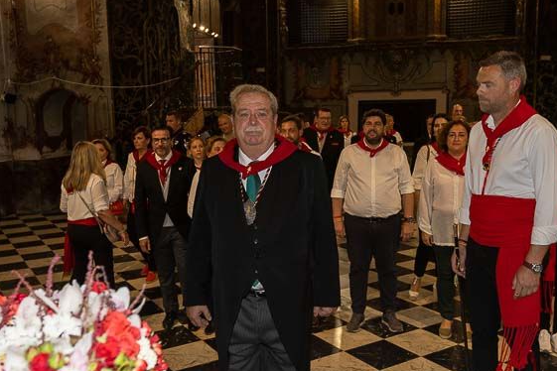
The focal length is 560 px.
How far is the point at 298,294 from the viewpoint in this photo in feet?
9.28

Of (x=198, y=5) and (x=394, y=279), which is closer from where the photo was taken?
(x=394, y=279)

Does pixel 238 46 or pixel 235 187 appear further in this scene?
pixel 238 46

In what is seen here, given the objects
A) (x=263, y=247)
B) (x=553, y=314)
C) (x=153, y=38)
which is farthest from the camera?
(x=153, y=38)

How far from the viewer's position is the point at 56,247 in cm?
898

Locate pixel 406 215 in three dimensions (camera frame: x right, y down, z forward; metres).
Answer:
(1.19, 0.28, 5.19)

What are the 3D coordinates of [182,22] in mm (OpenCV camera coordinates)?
(-2026, -3434, 11701)

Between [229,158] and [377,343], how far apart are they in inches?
108

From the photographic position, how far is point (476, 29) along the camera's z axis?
730 inches

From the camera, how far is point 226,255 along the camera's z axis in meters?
2.85

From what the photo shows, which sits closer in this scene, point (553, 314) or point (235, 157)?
point (235, 157)

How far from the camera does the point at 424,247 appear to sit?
6013 mm

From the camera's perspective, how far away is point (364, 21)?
19054mm

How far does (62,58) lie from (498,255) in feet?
37.6

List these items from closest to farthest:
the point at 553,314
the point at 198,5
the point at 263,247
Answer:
1. the point at 263,247
2. the point at 553,314
3. the point at 198,5

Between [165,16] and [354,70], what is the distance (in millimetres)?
9622

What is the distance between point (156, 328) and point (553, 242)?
377 centimetres

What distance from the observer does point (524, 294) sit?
2909 mm

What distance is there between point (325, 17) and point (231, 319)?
1824cm

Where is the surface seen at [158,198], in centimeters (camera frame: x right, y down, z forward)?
(-114, 13, 526)

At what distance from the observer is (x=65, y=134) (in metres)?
13.3

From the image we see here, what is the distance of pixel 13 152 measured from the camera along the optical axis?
12.5m

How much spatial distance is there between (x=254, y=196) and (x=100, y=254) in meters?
2.90
